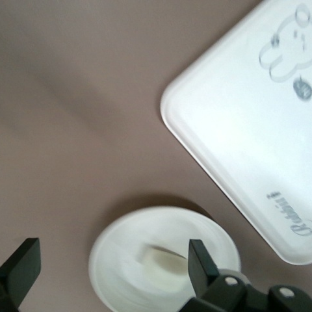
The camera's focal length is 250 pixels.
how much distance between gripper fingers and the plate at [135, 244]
18.3 centimeters
